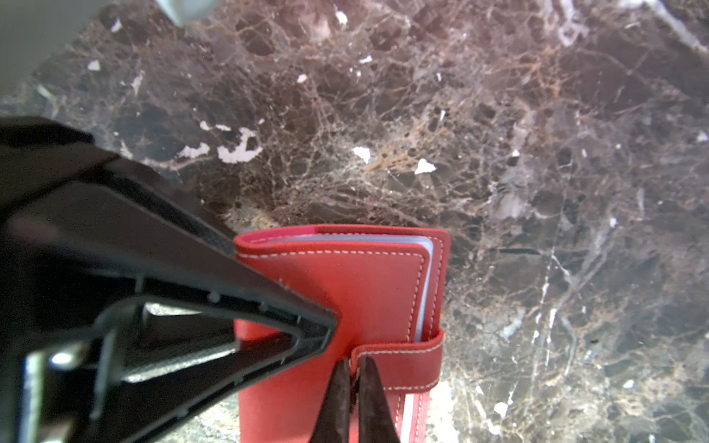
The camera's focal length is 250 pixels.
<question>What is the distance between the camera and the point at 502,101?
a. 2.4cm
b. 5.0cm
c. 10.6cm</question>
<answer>c. 10.6cm</answer>
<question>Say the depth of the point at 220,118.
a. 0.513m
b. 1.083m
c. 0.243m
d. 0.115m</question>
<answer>d. 0.115m</answer>
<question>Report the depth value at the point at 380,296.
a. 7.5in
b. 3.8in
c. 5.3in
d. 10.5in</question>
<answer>b. 3.8in</answer>
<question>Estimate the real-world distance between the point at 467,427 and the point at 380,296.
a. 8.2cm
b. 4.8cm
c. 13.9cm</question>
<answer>a. 8.2cm</answer>
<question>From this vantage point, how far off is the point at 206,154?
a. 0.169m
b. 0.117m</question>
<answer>b. 0.117m</answer>
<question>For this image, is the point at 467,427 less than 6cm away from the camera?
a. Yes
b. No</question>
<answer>b. No</answer>
